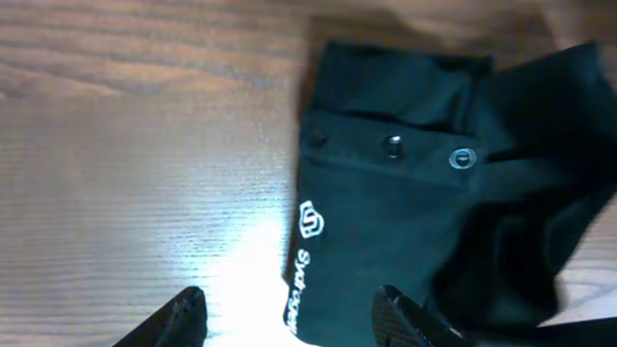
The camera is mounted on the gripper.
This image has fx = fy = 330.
I need to center on the fabric at (458, 181). Shift left or right?
Options: right | left
Answer: right
What distance along the pointing axis separates the jaws from the fabric at (458, 181)?
Options: 0.06 m | 0.10 m | 0.04 m
Answer: 0.10 m
